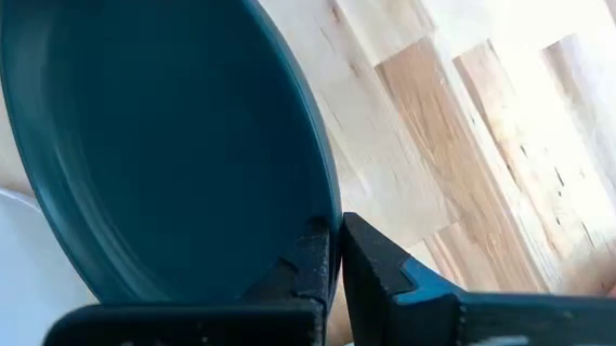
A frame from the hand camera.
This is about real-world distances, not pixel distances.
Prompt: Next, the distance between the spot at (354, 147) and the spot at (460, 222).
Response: 8.9 centimeters

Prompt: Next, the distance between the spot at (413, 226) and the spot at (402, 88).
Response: 9.4 centimeters

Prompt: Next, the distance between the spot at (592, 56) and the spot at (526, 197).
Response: 9.4 centimeters

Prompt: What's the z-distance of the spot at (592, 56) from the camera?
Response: 21.6 centimeters

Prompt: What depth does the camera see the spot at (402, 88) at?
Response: 22.8 centimeters

